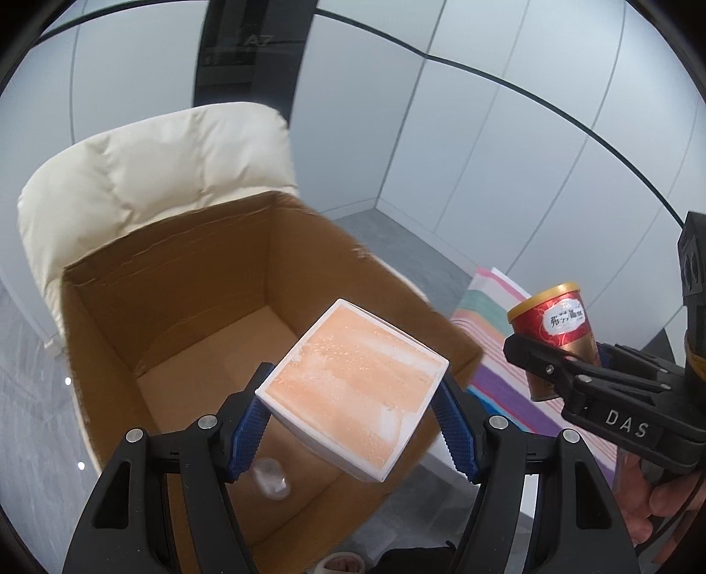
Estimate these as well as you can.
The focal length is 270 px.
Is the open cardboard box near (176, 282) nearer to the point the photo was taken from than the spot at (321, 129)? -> yep
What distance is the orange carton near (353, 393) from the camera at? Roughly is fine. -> 8cm
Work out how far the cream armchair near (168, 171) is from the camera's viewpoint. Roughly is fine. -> 33cm
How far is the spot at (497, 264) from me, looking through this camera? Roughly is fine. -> 127cm
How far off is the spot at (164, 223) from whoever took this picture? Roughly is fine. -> 22cm
